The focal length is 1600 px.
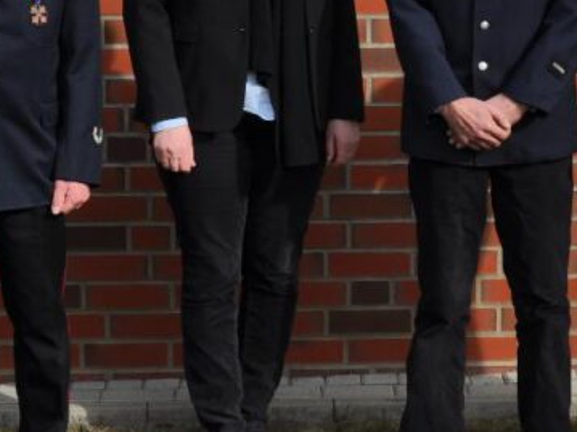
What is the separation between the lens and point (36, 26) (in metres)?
3.98

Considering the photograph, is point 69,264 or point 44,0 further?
point 69,264

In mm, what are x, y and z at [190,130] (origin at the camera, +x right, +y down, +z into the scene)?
(-248, -216, 4072)

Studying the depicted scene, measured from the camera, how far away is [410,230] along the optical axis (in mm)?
5137

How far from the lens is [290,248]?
432 centimetres

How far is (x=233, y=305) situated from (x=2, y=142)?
747mm

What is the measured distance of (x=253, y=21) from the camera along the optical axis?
13.5ft

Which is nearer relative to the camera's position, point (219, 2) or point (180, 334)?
point (219, 2)

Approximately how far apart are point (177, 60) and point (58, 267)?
2.01 feet

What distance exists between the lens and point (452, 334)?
4.09 metres

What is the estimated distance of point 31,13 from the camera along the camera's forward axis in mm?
3976

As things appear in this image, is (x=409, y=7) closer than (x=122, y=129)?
Yes

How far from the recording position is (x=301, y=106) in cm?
413

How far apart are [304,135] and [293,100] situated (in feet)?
0.32

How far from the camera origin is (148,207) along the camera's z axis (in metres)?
5.11

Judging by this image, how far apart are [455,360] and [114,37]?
1.62m

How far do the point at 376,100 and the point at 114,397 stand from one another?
1.23 m

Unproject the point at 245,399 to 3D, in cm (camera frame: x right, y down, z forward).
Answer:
(-12, 49, 439)

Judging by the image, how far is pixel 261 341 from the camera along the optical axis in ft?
14.4

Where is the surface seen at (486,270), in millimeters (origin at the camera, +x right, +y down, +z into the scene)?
(633, 175, 5137)

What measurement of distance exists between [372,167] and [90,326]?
3.37ft
